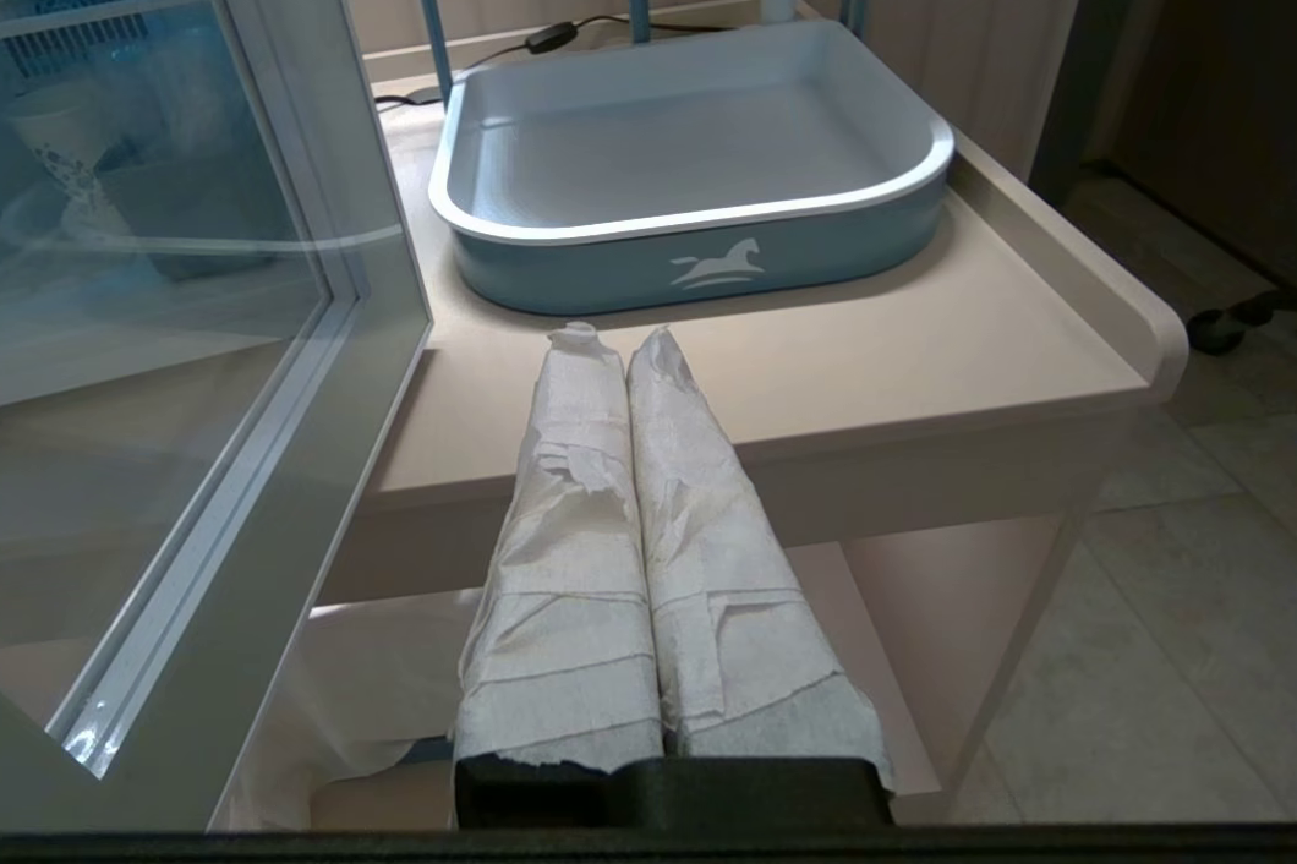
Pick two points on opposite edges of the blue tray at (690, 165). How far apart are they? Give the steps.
Physical size ~ 33.9 cm
Edges: (429, 201), (948, 130)
Apparent size = sqrt((948 - 429)**2 + (201 - 130)**2) = 524 px
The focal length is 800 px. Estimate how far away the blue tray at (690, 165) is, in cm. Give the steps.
Distance from the camera = focal length * physical size / apparent size = 800 * 33.9 / 524 = 51.8 cm
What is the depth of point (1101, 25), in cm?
190.4
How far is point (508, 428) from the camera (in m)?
0.43
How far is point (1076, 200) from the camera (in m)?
2.16
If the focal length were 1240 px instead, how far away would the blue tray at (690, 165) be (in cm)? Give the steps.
Distance from the camera = focal length * physical size / apparent size = 1240 * 33.9 / 524 = 80.2 cm
